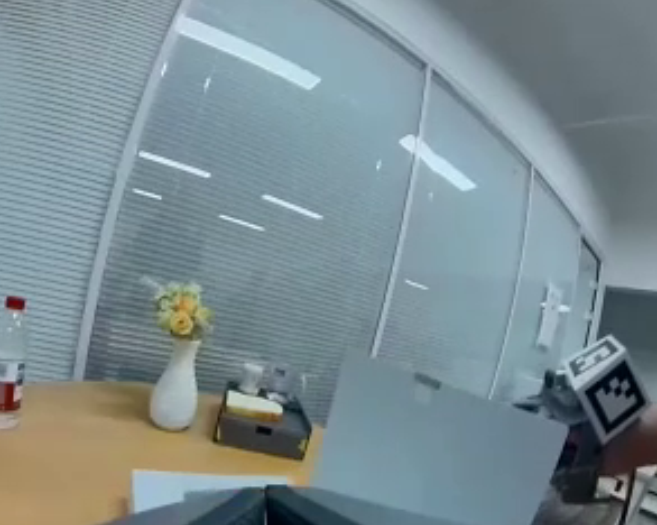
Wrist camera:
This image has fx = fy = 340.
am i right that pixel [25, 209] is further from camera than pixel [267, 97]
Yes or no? No.
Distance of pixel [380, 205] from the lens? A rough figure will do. 1426 millimeters.
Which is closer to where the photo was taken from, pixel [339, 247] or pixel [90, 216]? Pixel [90, 216].
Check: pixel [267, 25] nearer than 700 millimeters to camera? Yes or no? No.
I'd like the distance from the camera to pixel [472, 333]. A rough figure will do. 1814 millimeters.
